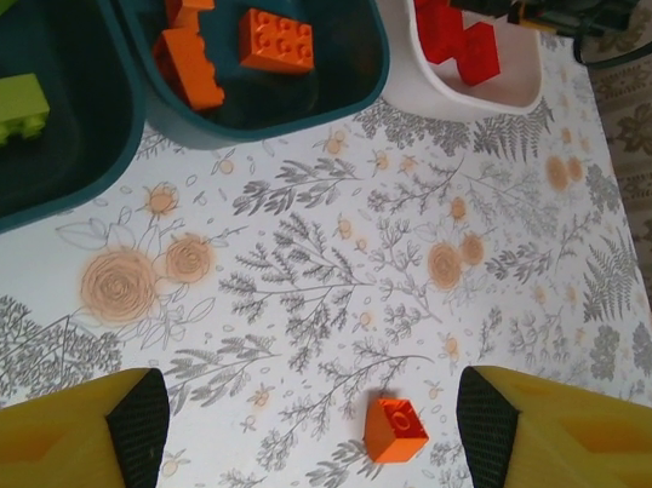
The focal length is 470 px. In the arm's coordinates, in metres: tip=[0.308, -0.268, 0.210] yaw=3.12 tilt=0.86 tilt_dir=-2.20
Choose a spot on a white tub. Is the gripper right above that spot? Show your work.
White tub: at (481, 104)
Going straight down, the gripper lands at: (113, 348)
Gap right in the image ≈ 0.233 m
Gap up in the image ≈ 0.169 m
Image right, in the arm's axes = (cos(yaw), sin(yaw)) = (cos(3.12), sin(3.12)) = (-1.000, 0.022)
Image up, in the arm's axes = (-sin(yaw), cos(yaw)) = (-0.022, -1.000)
Move = gap right × image right + gap up × image up = 0.233 × (-1.000, 0.022) + 0.169 × (-0.022, -1.000) = (-0.237, -0.164) m
New position = tip + move = (0.308, -0.268) + (-0.237, -0.164) = (0.071, -0.432) m
Distance to move = √((-0.237)² + (-0.164)²) = 0.288 m
Lined up (within 0.02 m)? 0.288 ≥ 0.02, so no
